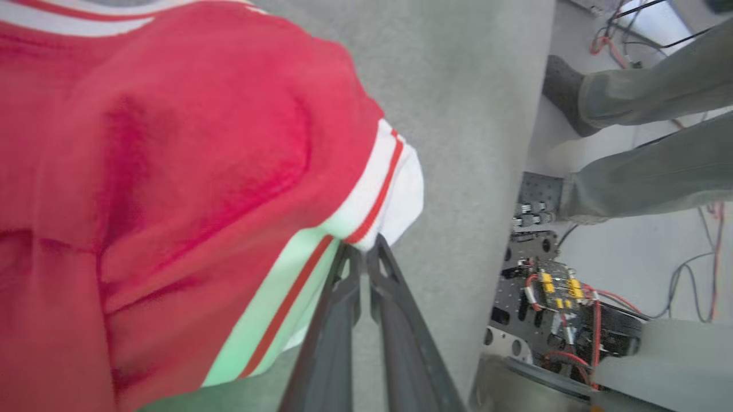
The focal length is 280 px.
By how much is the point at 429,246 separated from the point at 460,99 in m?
0.113

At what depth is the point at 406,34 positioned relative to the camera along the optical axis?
193 mm

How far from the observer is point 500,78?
0.232 meters

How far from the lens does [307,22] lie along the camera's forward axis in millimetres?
164

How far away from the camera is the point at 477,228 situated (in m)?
0.210

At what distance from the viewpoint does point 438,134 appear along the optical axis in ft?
0.660

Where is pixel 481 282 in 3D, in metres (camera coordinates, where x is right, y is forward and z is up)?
(0.087, 0.208, -0.063)

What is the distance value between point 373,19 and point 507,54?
0.128 metres

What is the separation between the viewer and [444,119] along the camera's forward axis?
204 millimetres

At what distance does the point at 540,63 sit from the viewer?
257mm

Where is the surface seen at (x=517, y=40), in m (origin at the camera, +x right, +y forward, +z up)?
(0.134, 0.243, 0.139)

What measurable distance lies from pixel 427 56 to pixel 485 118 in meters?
0.067

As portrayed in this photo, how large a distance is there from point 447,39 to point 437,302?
19.1 cm

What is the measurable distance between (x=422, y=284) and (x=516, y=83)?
0.623ft

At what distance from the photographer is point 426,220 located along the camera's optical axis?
0.628 feet

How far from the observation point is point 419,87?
196 mm

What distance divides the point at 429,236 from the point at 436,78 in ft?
0.373

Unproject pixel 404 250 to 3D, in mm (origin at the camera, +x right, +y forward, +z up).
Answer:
(25, 182, -34)
